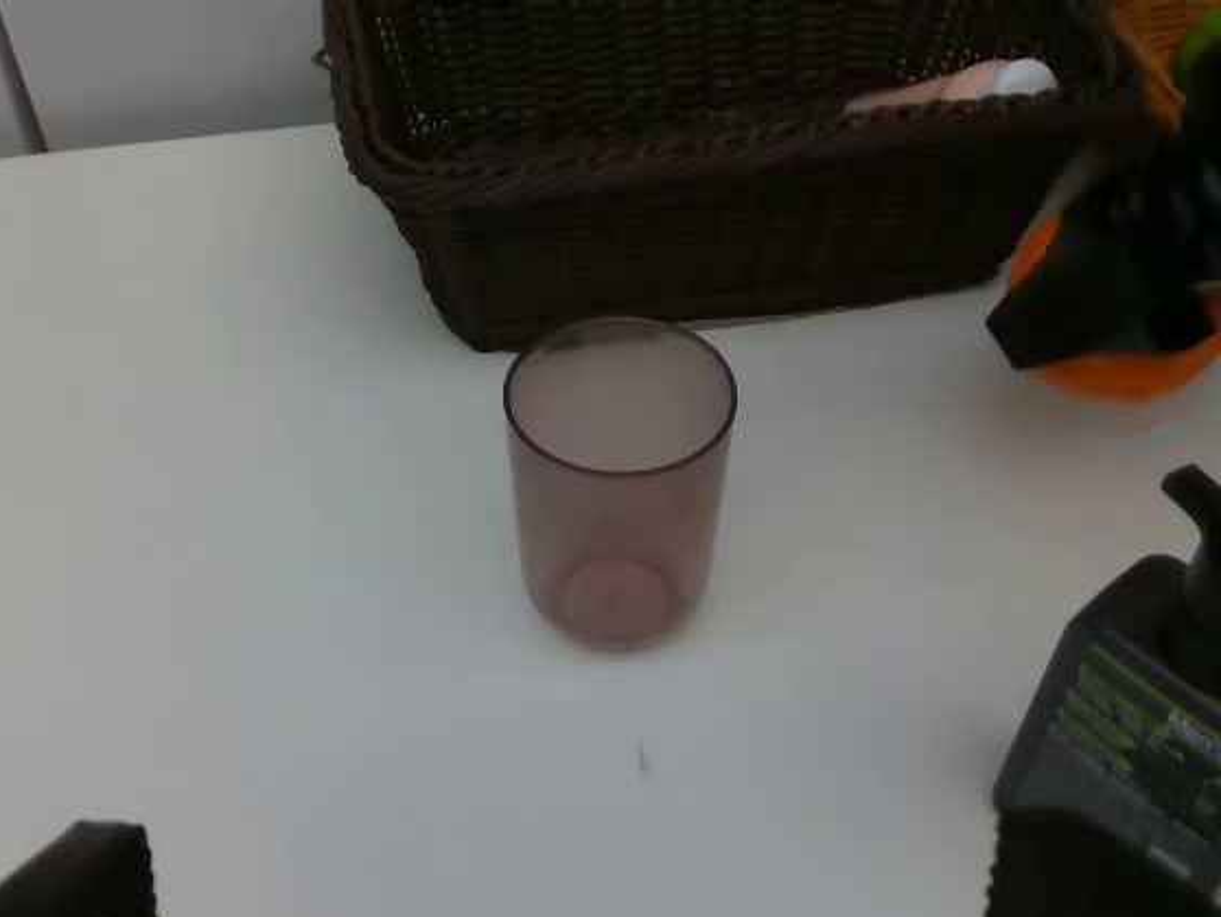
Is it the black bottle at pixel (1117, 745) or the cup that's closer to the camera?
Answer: black bottle
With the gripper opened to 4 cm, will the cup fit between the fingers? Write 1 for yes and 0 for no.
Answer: 0
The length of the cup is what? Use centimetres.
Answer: 10.8
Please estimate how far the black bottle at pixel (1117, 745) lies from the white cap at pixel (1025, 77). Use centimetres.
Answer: 28.3
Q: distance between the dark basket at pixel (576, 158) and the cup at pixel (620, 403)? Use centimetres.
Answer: 9.7
